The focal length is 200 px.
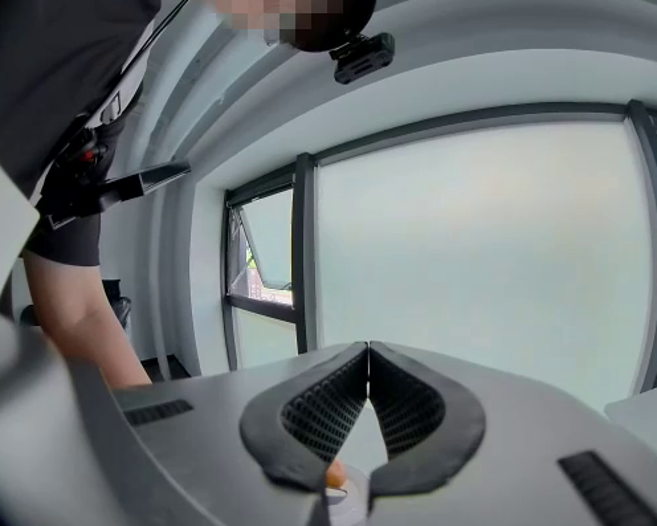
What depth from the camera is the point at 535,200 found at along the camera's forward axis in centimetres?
46.8

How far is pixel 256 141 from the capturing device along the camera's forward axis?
2.839 ft

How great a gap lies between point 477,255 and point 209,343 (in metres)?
1.87

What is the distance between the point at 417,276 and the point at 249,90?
1.18 m

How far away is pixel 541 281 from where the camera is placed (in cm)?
48.0

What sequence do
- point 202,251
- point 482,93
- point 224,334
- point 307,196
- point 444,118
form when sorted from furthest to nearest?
point 224,334 → point 202,251 → point 307,196 → point 444,118 → point 482,93

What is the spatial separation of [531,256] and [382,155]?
767 mm

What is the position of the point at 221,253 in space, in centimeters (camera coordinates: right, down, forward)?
(-84.7, -6.1, 155.3)

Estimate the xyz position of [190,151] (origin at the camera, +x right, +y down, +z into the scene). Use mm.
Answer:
(-1090, -800, 1291)

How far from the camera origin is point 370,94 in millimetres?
541

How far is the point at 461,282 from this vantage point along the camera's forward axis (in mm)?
664

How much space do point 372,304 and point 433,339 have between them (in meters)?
0.31

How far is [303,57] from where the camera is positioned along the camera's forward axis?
0.59m

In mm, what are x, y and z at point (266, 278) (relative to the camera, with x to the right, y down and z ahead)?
(-495, 130, 1630)

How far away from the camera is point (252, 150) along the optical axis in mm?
951

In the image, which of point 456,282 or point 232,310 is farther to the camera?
point 232,310

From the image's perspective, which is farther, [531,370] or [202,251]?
[202,251]

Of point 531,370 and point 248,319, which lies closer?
point 531,370

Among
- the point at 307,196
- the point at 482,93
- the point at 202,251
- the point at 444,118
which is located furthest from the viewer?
the point at 202,251

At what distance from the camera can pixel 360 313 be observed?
0.94 metres

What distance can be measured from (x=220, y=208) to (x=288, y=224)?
26.20 inches

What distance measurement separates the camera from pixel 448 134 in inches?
25.09

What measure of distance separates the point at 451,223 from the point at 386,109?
0.52 m
